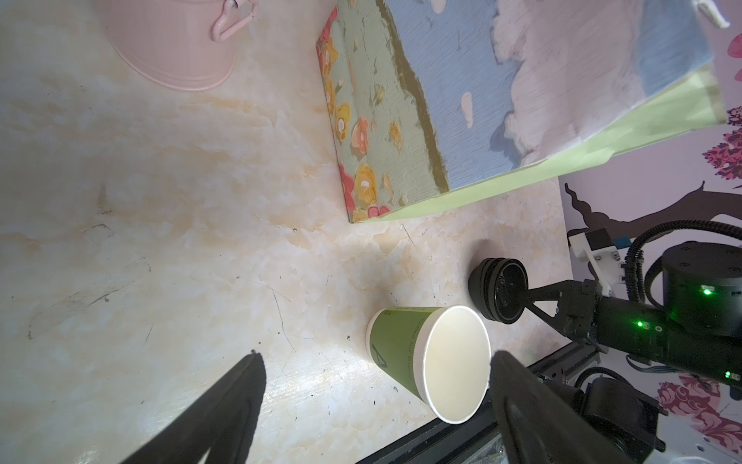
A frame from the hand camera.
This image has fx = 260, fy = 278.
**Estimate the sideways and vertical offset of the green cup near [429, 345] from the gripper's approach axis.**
4.5 centimeters to the right and 8.9 centimeters down

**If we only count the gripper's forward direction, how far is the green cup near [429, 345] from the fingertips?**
8.3 centimeters

